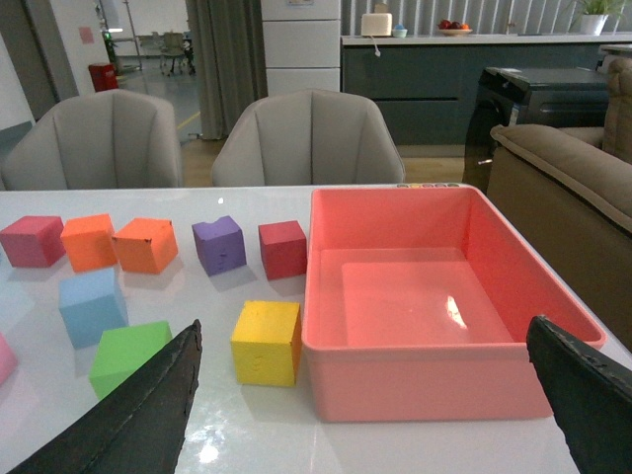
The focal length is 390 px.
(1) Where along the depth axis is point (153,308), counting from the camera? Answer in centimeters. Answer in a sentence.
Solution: From the viewpoint of this photo, point (153,308) is 51.9 centimeters away.
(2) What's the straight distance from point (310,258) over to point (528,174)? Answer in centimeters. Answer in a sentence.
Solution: Point (528,174) lies at a distance from point (310,258) of about 133.9 centimeters.
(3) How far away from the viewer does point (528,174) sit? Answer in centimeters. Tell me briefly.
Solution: The picture puts point (528,174) at a depth of 145.4 centimeters.
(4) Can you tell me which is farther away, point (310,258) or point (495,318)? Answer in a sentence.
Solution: Of point (310,258) and point (495,318), the camera is farther from point (495,318).
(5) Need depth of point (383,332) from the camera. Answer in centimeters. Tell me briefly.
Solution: Along the camera's viewing axis, point (383,332) is 47.0 centimeters out.
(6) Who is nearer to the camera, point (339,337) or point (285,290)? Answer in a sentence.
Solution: Of point (339,337) and point (285,290), the camera is closer to point (339,337).
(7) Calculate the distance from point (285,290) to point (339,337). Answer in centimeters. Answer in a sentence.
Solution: The actual distance between point (285,290) and point (339,337) is close to 11.7 centimeters.
